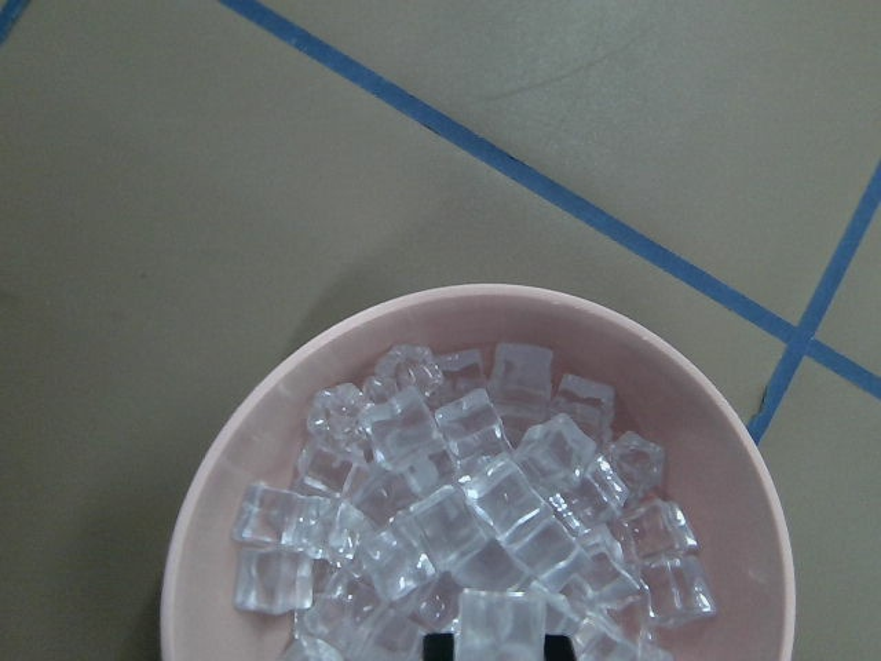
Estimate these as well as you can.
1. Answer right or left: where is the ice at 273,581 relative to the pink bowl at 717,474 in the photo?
left
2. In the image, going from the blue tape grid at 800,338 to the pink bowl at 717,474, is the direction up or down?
down
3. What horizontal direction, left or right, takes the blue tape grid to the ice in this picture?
left
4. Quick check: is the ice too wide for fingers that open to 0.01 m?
Yes
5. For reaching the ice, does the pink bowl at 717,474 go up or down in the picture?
down
